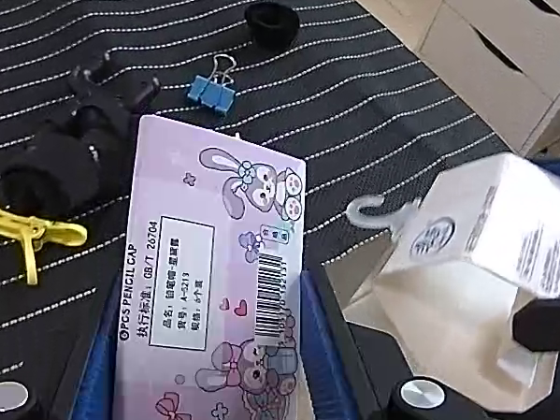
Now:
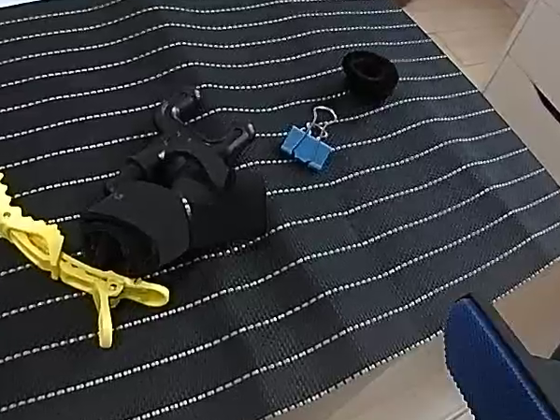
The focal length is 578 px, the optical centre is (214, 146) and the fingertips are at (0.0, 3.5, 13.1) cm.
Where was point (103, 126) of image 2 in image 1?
[24, 96]
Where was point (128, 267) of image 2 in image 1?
[46, 210]
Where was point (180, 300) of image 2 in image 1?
[99, 238]
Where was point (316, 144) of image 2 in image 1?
[221, 90]
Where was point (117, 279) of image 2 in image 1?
[38, 222]
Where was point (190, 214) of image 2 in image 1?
[97, 159]
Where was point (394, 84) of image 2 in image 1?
[297, 30]
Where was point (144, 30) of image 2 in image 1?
[60, 6]
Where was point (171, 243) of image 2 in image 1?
[80, 185]
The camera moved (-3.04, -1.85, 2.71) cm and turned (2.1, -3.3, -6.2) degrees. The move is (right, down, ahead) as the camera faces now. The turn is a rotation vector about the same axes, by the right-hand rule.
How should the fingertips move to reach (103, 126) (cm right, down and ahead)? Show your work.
Match in image 1: (24, 96)
Lens distortion: too large to triangulate
Estimated depth ≈ 31.0 cm
Right of the camera = (x - centre x) × depth / focal length = (103 - 214) × 31.0 / 578 = -6.0 cm
Down from the camera = (y - centre y) × depth / focal length = (126 - 146) × 31.0 / 578 = -1.1 cm
Offset = (right, down, depth) - fingertips = (-6.0, -1.1, 31.0) - (0.0, 3.5, 13.1) = (-6.0, -4.6, 17.9) cm
If I closed now, would that point be between the fingertips? no
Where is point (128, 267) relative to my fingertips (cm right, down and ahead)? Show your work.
Match in image 1: (46, 210)
Lens distortion: too large to triangulate
Estimated depth ≈ 23.3 cm
Right of the camera ≈ -3.6 cm
Down from the camera ≈ 5.0 cm
Offset = (right, down, depth) - fingertips = (-3.6, 5.0, 23.3) - (0.0, 3.5, 13.1) = (-3.6, 1.5, 10.2) cm
If I closed now, would that point be between the fingertips? no
